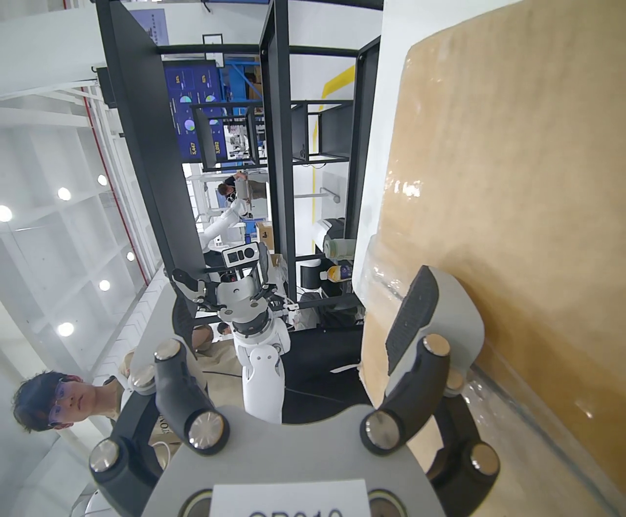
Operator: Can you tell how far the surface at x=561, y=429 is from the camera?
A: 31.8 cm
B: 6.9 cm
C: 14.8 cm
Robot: B
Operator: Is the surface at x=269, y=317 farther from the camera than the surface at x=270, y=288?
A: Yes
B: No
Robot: A
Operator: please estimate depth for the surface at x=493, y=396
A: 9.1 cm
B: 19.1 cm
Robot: A
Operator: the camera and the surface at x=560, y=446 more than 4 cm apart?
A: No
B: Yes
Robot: B
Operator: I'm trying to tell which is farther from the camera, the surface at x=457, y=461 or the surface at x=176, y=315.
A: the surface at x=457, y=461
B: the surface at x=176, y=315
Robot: B
